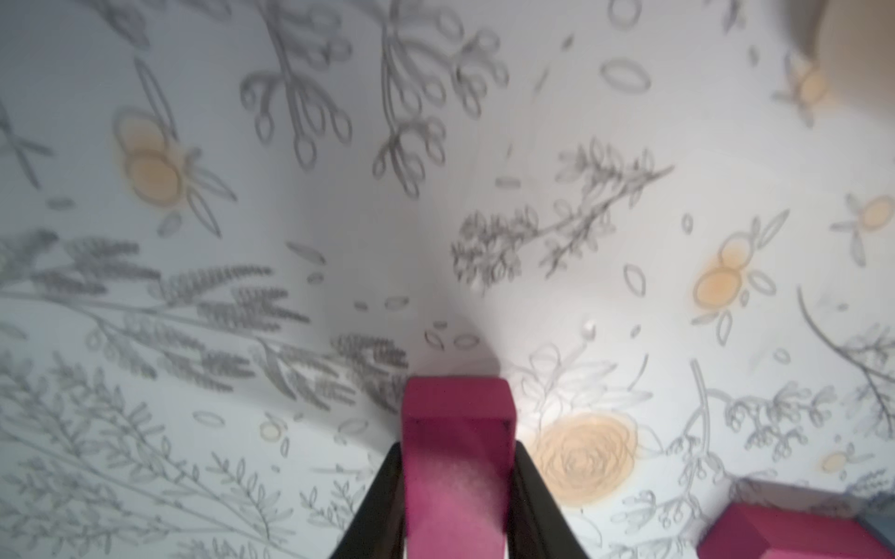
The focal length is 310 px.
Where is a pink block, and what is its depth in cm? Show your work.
Position in the image: (458, 412)
Endpoints: (403, 467), (512, 467)
Apparent size = 512 - 403 = 109 px
True size ≈ 2.7 cm
Depth = focal length × true size / apparent size = 310 × 2.7 / 109 = 7.7 cm
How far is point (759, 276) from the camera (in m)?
0.085
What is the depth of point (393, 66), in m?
0.063
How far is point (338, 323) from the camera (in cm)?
8.2
